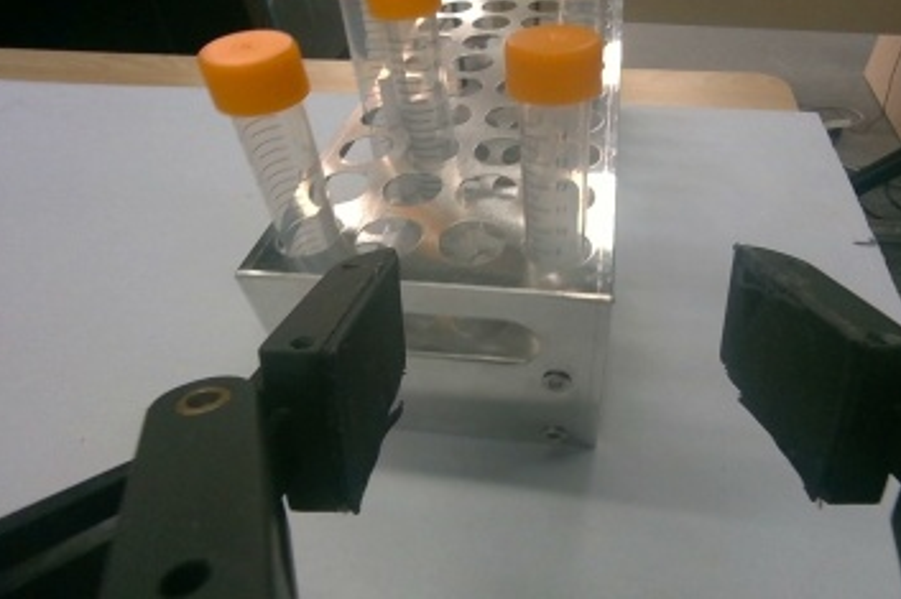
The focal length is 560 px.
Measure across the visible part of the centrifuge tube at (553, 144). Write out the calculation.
Actual span ≈ 5.9 cm
Edges: (553, 26), (553, 268)
Span in the image = 268 - 26 = 242 px
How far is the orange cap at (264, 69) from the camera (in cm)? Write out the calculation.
Actual span ≈ 1.9 cm
Edges: (207, 85), (299, 60)
Span in the image = sqrt((299 - 207)^2 + (85 - 60)^2) = 95 px
Depth = focal length * actual span / span in the image = 560 * 1.9 / 95 = 11.2 cm
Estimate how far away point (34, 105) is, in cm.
38.8
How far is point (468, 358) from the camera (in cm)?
15.8
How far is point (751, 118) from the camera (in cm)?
34.2
